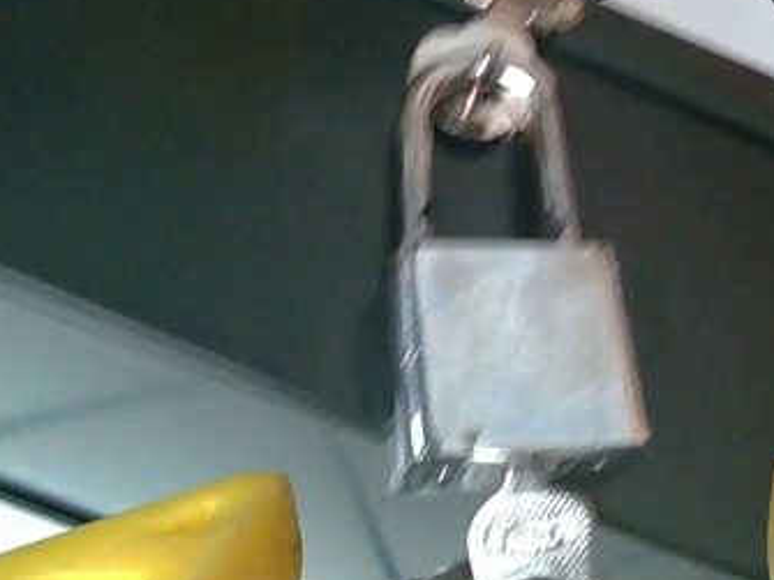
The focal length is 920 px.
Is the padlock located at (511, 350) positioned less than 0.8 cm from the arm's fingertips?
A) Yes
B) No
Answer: B
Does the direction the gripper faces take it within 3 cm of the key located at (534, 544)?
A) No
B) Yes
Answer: B
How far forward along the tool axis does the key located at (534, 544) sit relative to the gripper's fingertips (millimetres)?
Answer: 7 mm
